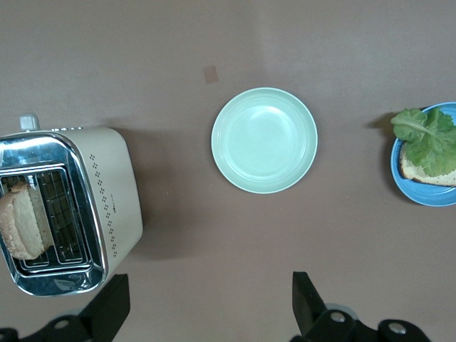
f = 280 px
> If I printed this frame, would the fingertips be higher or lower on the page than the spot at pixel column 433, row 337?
higher
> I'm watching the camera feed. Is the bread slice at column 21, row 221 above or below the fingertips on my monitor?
above
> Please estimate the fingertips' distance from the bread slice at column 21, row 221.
329 mm
